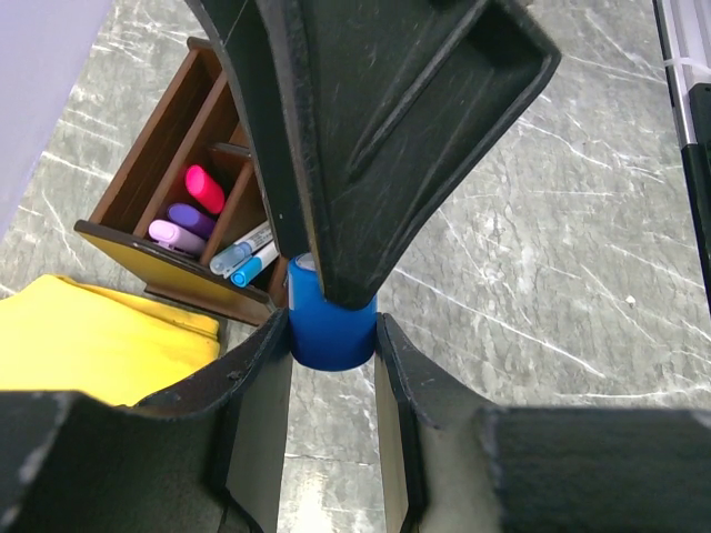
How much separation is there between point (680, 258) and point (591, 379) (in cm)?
16.2

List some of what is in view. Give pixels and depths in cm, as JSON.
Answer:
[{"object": "pink pen", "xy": [203, 185], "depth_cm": 32.2}, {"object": "yellow cloth", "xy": [99, 333], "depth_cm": 36.8}, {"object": "purple pen", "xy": [191, 219], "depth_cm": 31.2}, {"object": "wooden organiser", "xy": [156, 258], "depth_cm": 29.4}, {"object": "marble table", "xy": [554, 222], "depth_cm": 44.2}, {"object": "blue marker", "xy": [330, 332], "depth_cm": 12.5}]

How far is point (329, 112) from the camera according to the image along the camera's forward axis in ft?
0.309

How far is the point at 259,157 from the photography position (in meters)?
0.143

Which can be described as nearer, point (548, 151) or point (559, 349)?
point (559, 349)

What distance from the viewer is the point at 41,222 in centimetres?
44.9

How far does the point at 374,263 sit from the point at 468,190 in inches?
14.66

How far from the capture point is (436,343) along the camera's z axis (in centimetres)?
39.9

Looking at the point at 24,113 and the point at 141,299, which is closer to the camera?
the point at 141,299

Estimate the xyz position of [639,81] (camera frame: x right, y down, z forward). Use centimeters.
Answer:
(33.8, -22.2, 50.9)

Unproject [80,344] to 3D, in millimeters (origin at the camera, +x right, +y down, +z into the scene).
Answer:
(-232, 64, 365)

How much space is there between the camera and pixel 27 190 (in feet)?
1.520

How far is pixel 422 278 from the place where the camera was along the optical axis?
0.422 metres

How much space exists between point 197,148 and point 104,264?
0.186m

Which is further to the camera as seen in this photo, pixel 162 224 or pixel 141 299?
pixel 141 299

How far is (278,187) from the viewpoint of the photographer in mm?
149

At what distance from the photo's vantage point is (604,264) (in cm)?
42.5

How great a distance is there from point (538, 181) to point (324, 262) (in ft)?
1.369
